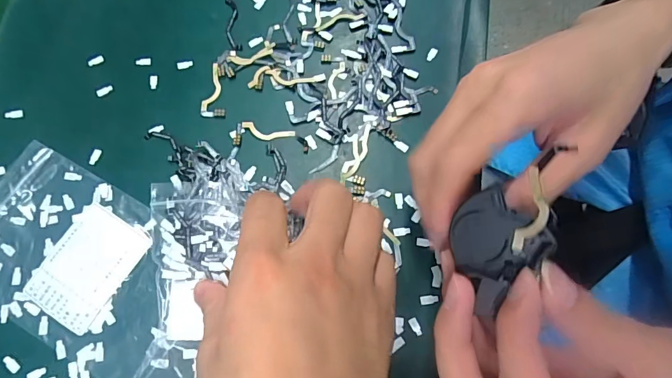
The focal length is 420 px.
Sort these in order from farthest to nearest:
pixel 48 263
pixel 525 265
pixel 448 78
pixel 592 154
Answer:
pixel 448 78 > pixel 48 263 > pixel 592 154 > pixel 525 265

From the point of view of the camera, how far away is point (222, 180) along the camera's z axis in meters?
0.273

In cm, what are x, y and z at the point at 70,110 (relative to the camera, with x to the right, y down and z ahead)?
(-19.1, -5.7, 30.4)

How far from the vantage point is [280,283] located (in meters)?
0.185

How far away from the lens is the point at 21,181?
0.922 feet

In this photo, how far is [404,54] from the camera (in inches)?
12.35

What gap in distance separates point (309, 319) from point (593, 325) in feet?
0.361

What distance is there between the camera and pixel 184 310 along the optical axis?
0.260 metres

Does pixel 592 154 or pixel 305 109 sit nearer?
pixel 592 154

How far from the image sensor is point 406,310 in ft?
0.866

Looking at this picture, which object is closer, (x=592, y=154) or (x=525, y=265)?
(x=525, y=265)

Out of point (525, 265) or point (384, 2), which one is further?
point (384, 2)

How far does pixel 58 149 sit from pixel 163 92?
0.261ft

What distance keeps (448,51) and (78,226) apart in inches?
11.15

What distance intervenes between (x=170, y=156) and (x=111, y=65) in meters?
0.091

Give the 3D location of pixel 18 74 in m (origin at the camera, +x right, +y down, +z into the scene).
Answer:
(-0.228, -0.082, 0.304)

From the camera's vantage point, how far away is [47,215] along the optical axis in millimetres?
279

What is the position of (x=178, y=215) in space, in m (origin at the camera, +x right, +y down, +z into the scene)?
(-0.098, 0.016, 0.264)

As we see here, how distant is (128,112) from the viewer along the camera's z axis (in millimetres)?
305

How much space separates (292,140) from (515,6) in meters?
1.132

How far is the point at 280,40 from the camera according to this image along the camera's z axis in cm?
31.8

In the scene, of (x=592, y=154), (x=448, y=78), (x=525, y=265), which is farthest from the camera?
(x=448, y=78)

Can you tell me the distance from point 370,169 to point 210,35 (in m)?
0.161
